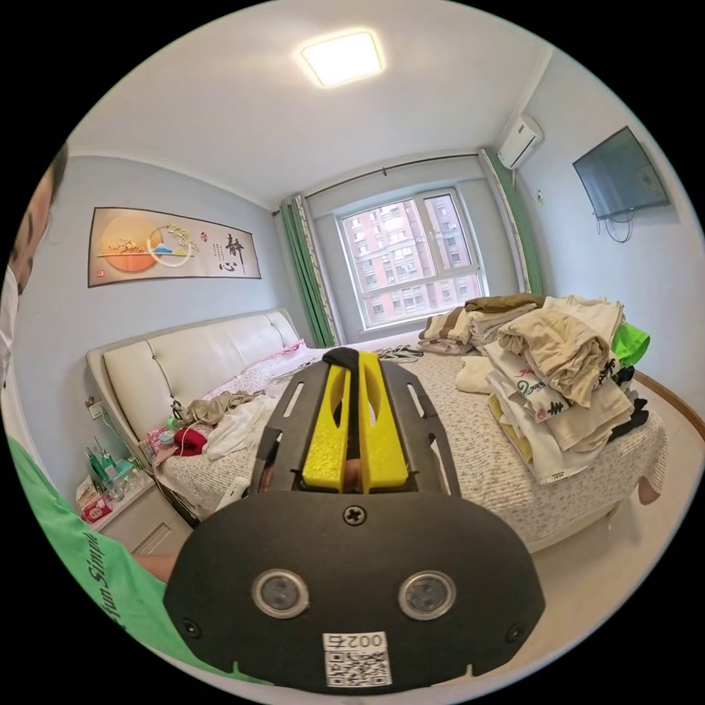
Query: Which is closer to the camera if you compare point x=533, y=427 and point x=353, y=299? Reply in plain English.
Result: Of the two, point x=533, y=427 and point x=353, y=299, the one nearest the camera is point x=533, y=427.
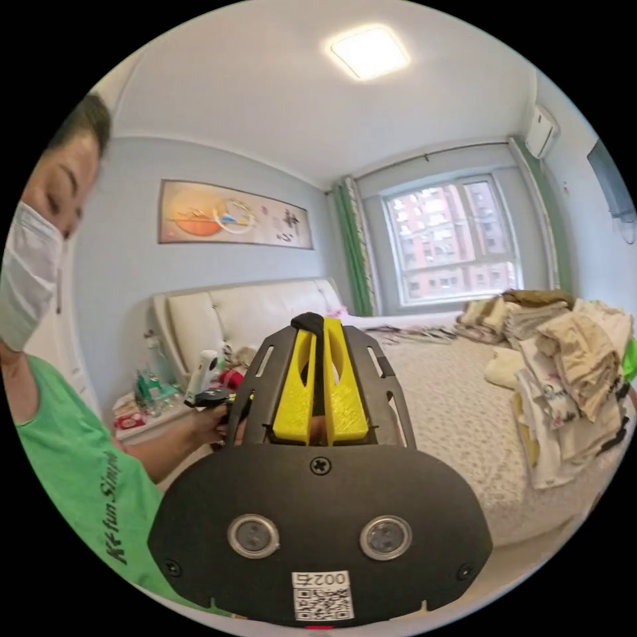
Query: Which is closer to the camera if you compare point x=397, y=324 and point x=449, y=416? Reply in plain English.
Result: Of the two, point x=397, y=324 and point x=449, y=416, the one nearest the camera is point x=449, y=416.
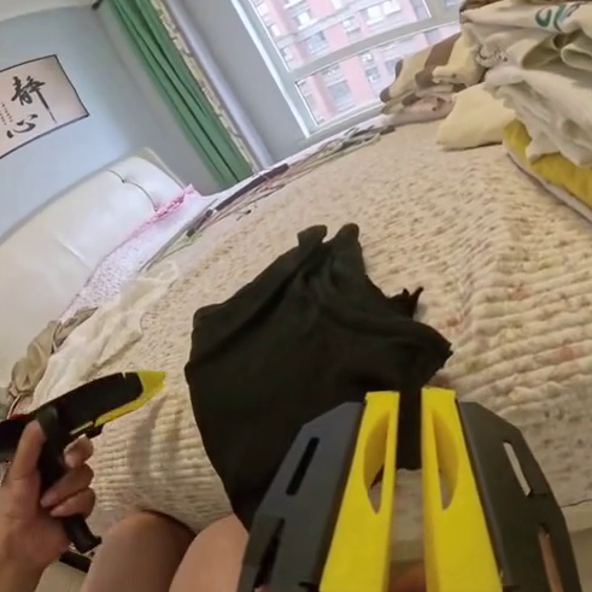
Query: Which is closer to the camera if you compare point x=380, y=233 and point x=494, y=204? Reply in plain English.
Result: Of the two, point x=380, y=233 and point x=494, y=204, the one nearest the camera is point x=494, y=204.
